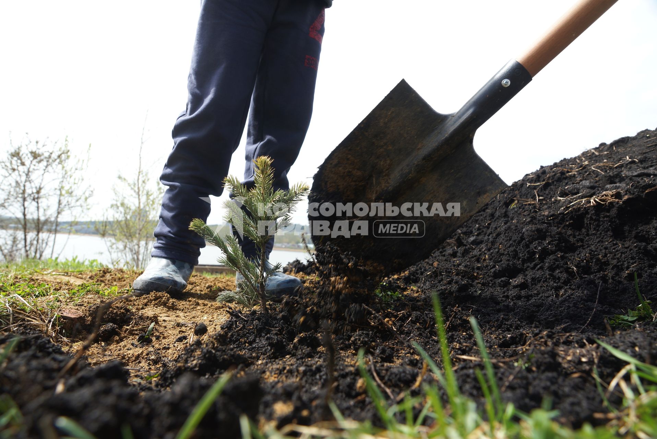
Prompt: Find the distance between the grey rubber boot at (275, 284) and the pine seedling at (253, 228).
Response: Around 22.0cm.

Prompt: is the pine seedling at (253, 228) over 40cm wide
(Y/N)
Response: N.

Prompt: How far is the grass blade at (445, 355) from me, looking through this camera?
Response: Around 36.0cm.

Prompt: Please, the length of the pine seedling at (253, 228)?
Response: Around 25.1cm.

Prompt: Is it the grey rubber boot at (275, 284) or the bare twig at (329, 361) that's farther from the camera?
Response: The grey rubber boot.

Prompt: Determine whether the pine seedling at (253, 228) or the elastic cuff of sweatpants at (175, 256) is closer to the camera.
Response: The pine seedling.

